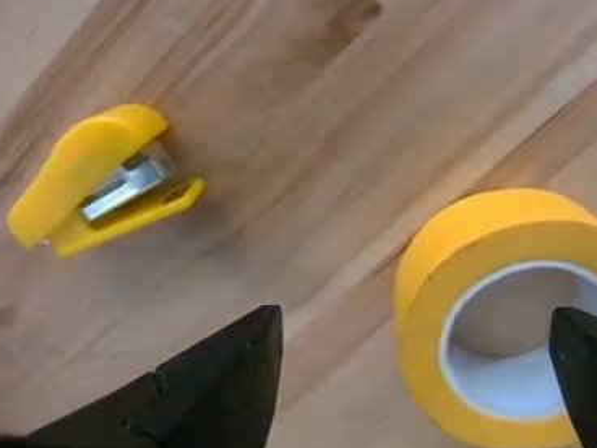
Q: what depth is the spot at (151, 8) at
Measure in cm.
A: 12.7
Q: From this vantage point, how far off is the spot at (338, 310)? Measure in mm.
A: 153
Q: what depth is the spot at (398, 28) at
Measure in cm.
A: 12.5
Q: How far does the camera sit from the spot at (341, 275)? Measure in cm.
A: 14.9
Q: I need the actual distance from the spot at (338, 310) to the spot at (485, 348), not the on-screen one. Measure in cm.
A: 4.6
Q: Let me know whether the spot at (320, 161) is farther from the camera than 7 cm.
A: Yes.
